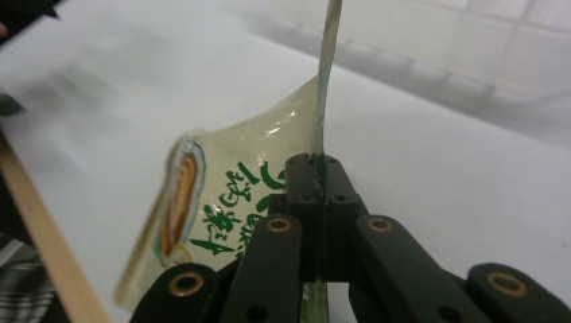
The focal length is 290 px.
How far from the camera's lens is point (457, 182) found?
15.2 cm

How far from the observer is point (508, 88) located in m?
0.167

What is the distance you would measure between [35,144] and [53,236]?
0.113 metres

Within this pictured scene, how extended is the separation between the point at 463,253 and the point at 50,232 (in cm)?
27.7

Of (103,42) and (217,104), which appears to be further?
(103,42)

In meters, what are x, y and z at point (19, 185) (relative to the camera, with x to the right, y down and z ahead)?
(-0.235, 0.021, 0.257)

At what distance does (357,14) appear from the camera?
0.632ft

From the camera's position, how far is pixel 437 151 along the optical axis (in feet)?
0.534

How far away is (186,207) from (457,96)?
0.177m

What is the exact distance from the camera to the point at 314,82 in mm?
213

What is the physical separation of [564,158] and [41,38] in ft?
1.760

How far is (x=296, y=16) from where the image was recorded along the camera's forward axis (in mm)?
255

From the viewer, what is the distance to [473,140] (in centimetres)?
15.9

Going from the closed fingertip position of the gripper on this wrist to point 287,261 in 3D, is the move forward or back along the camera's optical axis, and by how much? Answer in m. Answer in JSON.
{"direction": "back", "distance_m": 0.053}

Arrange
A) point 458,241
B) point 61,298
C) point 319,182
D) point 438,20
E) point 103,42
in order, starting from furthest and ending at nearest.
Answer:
point 103,42 → point 61,298 → point 438,20 → point 458,241 → point 319,182

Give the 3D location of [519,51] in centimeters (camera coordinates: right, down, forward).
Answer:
(14.1, -6.6, 17.5)

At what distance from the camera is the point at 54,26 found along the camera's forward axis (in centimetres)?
38.5

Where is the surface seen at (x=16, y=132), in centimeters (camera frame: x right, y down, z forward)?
(-27.3, -2.9, 29.6)

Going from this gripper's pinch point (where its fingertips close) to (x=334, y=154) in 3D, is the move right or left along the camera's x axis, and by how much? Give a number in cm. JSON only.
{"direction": "right", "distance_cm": 2.2}

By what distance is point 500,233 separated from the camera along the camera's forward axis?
136 mm

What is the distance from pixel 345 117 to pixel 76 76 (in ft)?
0.983

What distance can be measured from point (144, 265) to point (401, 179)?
0.159 meters

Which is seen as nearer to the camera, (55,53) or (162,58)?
(162,58)

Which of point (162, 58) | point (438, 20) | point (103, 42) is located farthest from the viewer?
point (103, 42)

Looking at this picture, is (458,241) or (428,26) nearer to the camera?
(458,241)

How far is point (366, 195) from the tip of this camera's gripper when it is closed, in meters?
0.064

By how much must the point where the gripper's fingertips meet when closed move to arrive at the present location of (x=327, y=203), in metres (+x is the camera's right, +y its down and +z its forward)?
(0.003, 0.005, -0.032)
